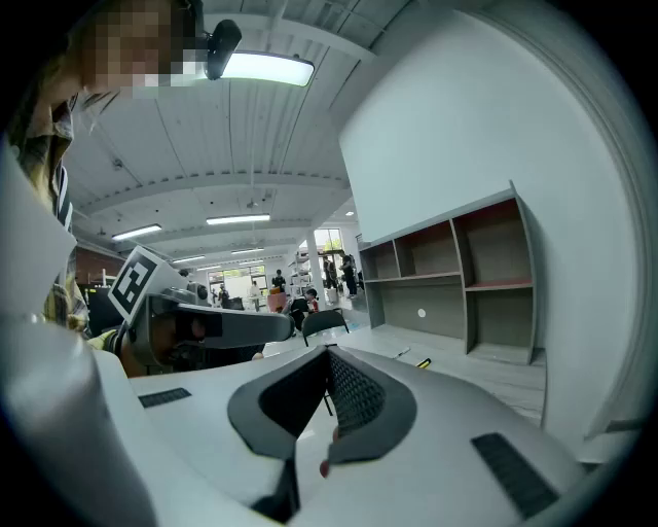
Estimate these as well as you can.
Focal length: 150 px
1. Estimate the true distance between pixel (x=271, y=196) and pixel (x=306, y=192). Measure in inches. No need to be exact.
About 27 in.
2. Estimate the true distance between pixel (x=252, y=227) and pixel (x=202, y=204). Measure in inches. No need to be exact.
About 57 in.
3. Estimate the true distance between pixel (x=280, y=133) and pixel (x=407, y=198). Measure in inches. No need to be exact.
About 70 in.
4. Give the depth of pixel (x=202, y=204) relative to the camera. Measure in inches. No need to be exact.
Pixel (x=202, y=204) sits about 91 in away.
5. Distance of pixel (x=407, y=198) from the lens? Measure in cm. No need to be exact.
Close to 80 cm.
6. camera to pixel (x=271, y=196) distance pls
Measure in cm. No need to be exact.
279 cm.
